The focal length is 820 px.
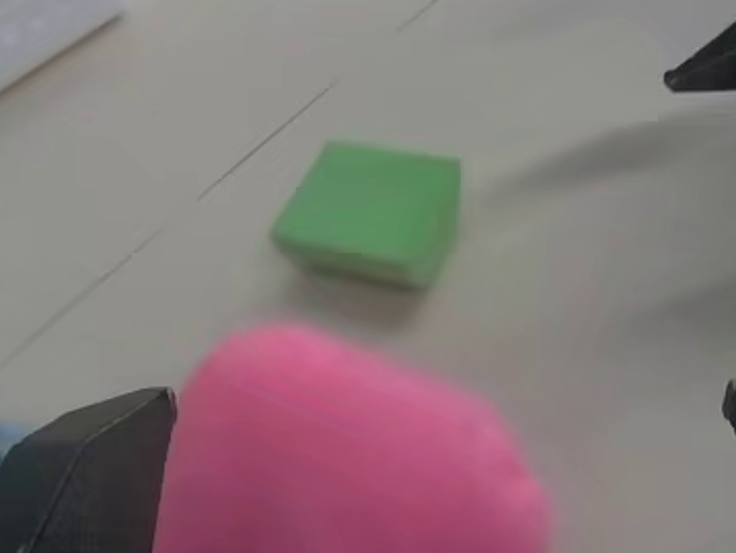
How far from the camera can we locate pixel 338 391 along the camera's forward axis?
0.192 m

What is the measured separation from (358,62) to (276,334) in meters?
0.203

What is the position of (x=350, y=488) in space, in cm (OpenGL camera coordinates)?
(-0.4, -4.8, -18.0)

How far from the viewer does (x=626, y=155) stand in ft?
0.972

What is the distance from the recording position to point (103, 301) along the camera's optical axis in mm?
315

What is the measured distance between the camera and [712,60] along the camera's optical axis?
233 millimetres

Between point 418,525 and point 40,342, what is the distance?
0.192m

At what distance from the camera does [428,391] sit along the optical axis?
19.3 centimetres

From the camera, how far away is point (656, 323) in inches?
9.69

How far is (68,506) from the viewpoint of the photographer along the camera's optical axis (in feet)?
0.220

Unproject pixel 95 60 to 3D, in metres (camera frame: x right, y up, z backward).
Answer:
(-0.144, 0.113, -0.437)

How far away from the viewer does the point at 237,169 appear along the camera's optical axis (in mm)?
350

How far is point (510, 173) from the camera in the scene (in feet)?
1.001

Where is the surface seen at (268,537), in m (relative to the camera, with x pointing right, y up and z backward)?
(-0.024, -0.062, -0.189)

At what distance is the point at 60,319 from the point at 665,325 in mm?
220
